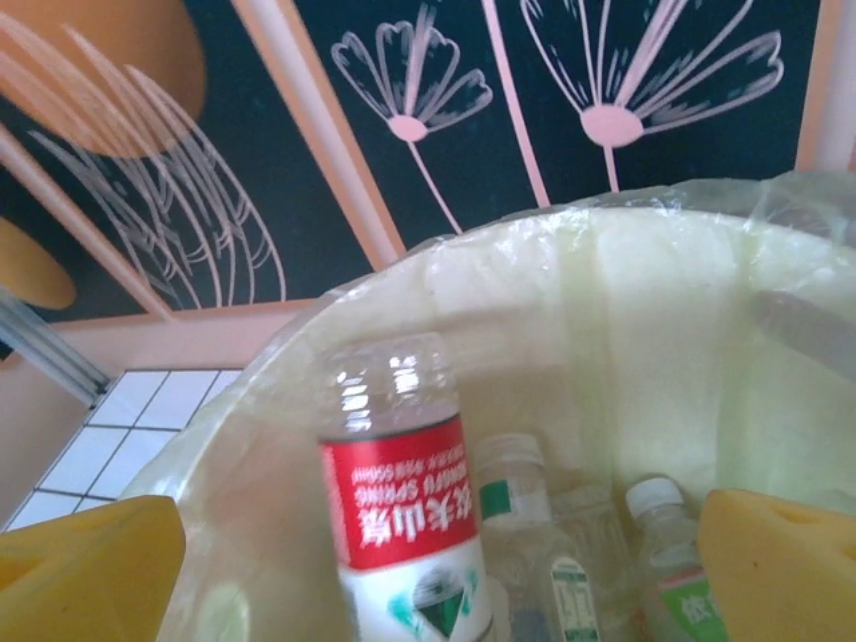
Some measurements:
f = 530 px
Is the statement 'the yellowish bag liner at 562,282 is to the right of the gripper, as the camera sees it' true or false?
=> True
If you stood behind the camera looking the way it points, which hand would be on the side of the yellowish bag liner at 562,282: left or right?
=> Right
